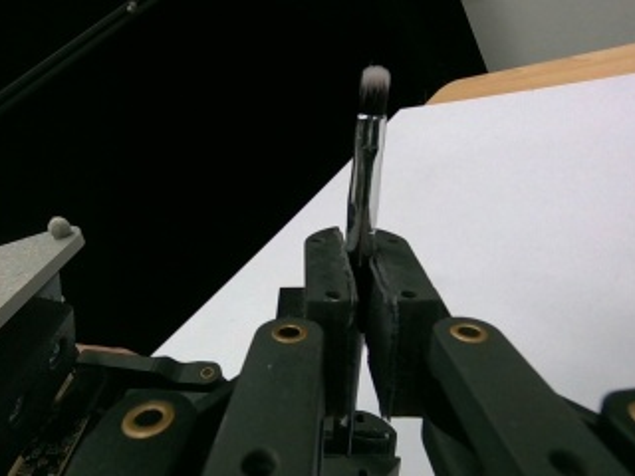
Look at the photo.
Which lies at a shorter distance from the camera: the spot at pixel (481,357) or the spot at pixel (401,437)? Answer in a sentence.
Between the spot at pixel (481,357) and the spot at pixel (401,437), the one more in the foreground is the spot at pixel (481,357).
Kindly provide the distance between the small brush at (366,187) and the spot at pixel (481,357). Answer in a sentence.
The 3D distance between the small brush at (366,187) and the spot at pixel (481,357) comes to 4.3 centimetres.
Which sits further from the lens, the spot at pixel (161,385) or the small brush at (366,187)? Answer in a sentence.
Of the two, the small brush at (366,187) and the spot at pixel (161,385), the farther is the spot at pixel (161,385).
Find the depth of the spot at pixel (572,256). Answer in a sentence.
Relative to the camera, the spot at pixel (572,256) sits at a depth of 26.9 centimetres.
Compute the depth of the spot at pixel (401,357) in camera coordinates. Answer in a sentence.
The image puts the spot at pixel (401,357) at a depth of 7.8 centimetres.
